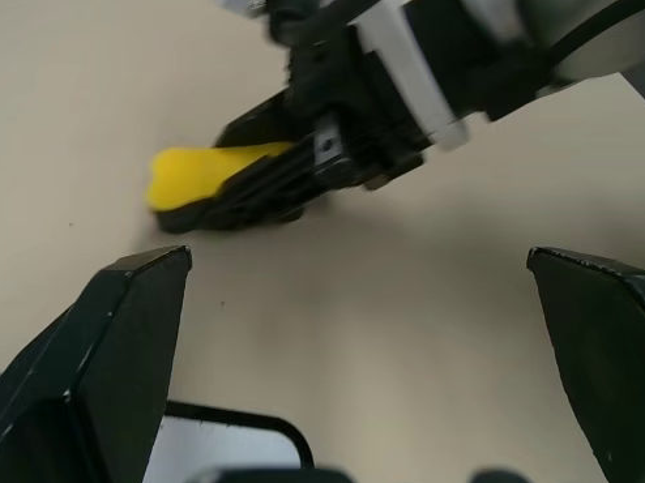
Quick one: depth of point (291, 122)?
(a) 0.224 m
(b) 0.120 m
(a) 0.224 m

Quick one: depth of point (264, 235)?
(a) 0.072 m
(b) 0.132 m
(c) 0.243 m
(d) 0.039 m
(c) 0.243 m

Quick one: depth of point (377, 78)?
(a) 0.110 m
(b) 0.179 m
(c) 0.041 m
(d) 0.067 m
(b) 0.179 m

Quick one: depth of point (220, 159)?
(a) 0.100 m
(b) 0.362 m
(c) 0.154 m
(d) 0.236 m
(d) 0.236 m

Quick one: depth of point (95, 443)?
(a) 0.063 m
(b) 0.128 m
(a) 0.063 m

